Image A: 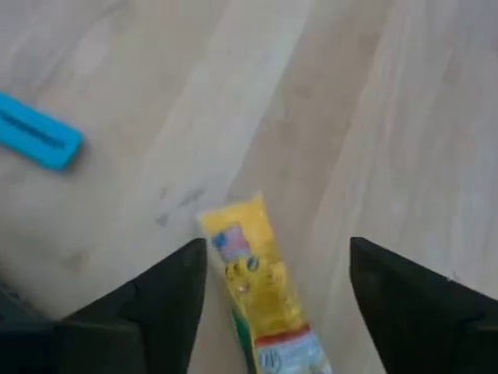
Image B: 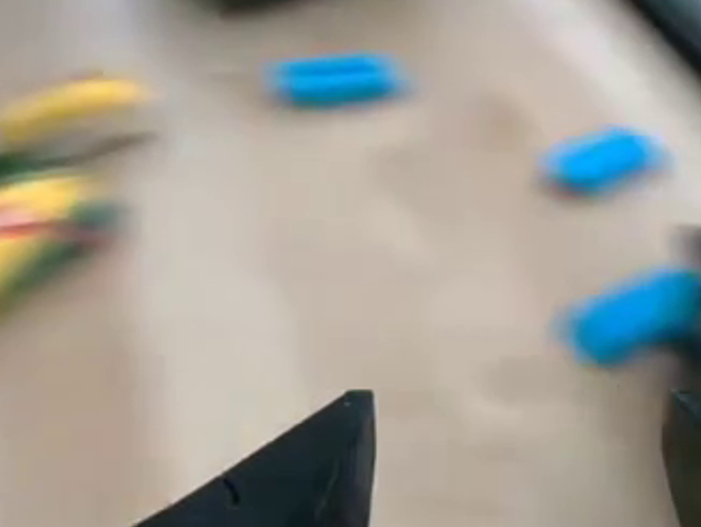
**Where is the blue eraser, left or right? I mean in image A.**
Left

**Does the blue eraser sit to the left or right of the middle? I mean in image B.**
Right

